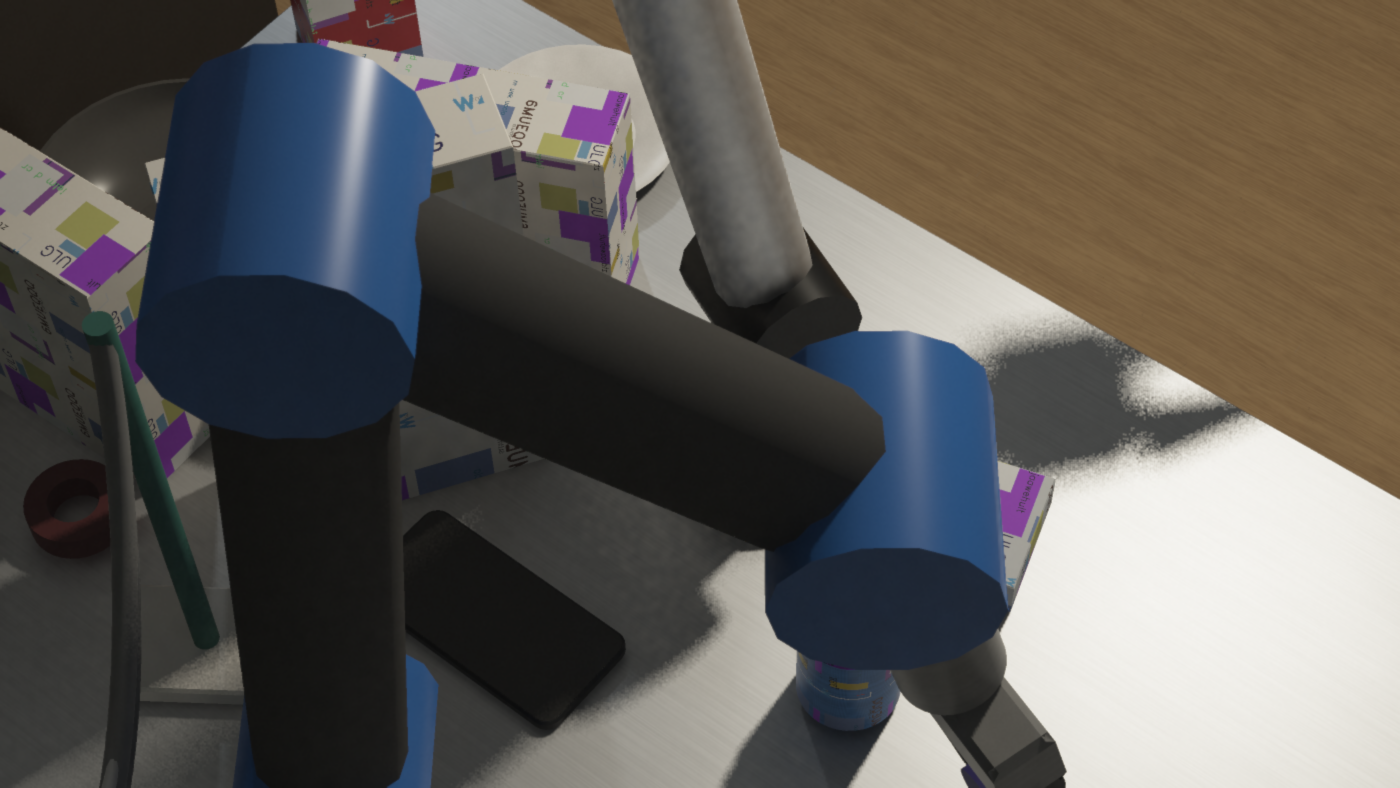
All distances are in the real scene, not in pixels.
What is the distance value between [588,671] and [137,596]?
0.289 meters

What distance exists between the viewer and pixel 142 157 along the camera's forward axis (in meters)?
1.717

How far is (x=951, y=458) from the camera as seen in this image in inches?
41.25

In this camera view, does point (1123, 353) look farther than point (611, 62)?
No

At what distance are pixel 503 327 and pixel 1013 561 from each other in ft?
2.054

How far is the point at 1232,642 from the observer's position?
1502 mm

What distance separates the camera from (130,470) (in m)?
1.297

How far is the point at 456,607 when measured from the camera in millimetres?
1516

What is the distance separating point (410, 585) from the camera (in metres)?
1.525

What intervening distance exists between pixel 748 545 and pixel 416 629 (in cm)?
20.6

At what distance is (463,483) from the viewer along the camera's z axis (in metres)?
1.577

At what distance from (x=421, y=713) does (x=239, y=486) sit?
302mm

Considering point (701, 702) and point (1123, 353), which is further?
point (1123, 353)

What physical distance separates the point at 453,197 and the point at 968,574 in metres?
0.449

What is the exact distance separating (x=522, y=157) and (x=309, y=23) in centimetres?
27.1

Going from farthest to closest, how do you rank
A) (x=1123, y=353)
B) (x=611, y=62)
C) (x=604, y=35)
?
(x=604, y=35), (x=611, y=62), (x=1123, y=353)

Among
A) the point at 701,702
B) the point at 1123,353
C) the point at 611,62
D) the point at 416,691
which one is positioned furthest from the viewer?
the point at 611,62

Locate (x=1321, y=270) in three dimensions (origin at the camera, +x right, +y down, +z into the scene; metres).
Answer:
(0.592, -0.118, 2.441)

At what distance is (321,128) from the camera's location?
91.4cm

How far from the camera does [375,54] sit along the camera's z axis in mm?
1571

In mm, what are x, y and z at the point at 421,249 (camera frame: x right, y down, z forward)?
(-101, -53, 931)

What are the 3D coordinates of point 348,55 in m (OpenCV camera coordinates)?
(-0.129, -0.124, 0.938)
